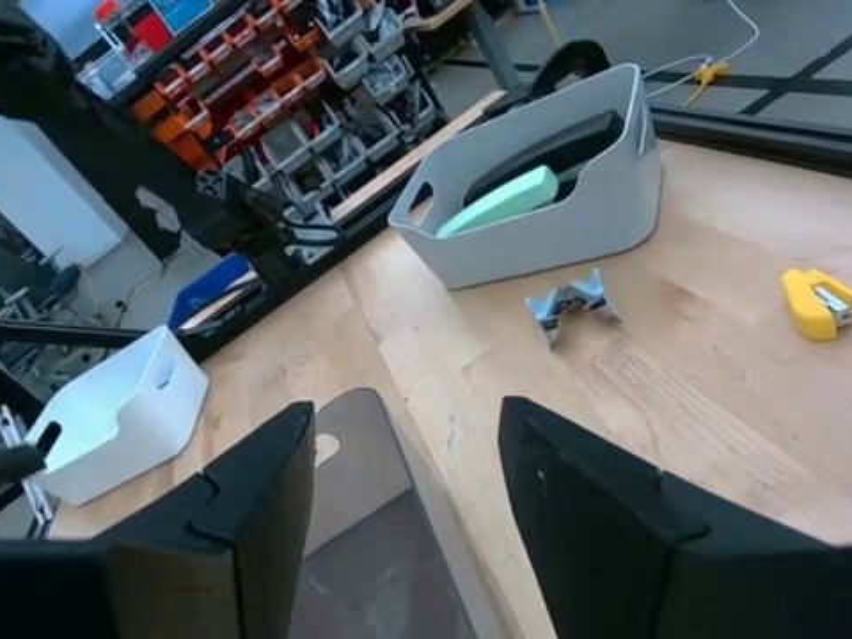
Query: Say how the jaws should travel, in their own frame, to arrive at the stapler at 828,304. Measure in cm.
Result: 21.9 to the right, 3.2 down, 16.5 forward
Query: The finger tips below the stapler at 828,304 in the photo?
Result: yes
